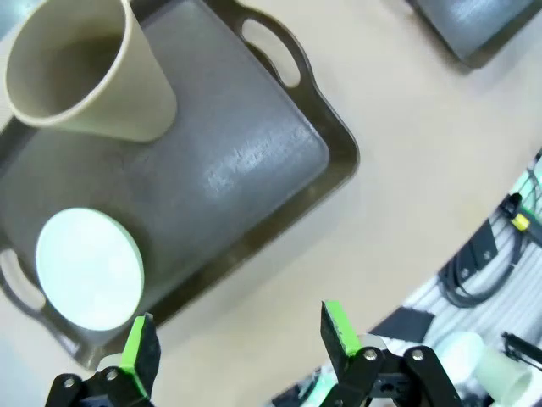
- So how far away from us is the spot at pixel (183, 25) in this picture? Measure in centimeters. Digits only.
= 27.5
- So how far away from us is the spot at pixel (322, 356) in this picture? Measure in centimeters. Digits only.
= 32.1
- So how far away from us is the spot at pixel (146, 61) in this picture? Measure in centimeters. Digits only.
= 15.9
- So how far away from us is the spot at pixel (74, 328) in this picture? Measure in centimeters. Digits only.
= 30.0
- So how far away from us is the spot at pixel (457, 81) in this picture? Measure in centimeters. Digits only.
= 29.8
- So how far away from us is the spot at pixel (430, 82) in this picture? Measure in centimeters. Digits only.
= 29.6
